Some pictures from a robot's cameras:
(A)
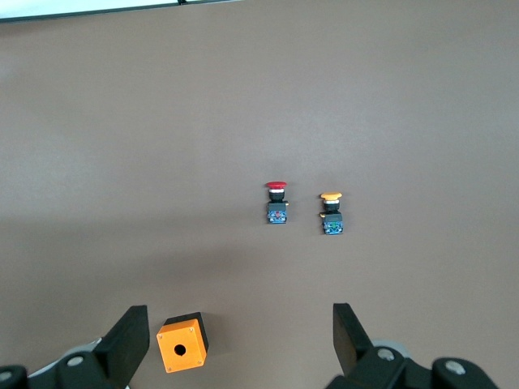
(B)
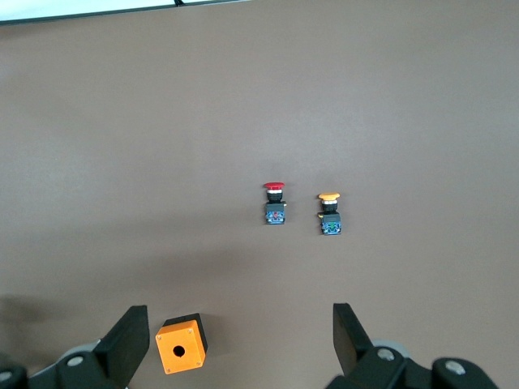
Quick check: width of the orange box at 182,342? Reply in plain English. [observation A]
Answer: Roughly 87 mm.
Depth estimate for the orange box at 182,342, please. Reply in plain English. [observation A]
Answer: Approximately 573 mm.
